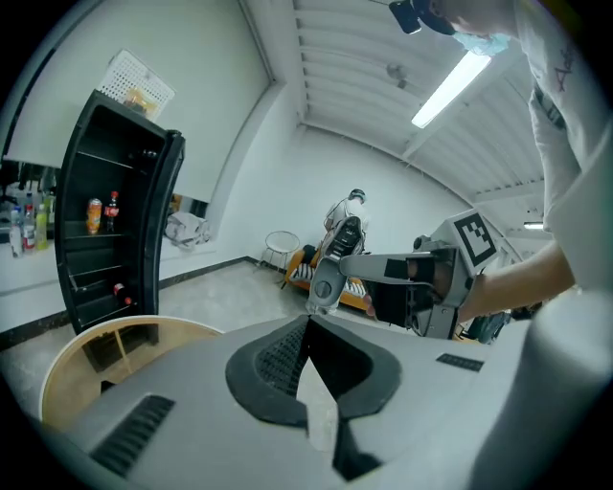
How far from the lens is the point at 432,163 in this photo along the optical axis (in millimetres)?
2063

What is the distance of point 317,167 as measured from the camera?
2.34 m

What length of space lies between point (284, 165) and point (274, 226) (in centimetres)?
110.3

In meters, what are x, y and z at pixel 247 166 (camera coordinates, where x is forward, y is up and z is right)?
(1.492, 0.896, -0.723)

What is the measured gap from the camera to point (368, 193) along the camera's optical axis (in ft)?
7.67

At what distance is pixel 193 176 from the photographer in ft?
3.46

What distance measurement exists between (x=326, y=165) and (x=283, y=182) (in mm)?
809

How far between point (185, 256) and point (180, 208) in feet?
2.56

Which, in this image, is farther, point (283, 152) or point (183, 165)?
point (283, 152)

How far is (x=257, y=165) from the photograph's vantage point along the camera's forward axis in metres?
1.66

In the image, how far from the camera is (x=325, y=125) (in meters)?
2.19

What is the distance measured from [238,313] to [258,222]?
1588 mm

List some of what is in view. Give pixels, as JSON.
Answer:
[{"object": "long white ceiling tube lamp", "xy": [451, 87]}]

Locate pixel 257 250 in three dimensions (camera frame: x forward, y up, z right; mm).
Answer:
(2475, -136, -933)

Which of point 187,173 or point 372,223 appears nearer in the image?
point 187,173

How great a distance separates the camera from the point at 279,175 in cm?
235.6

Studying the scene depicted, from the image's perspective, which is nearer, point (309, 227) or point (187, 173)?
point (187, 173)

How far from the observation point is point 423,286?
0.12 m
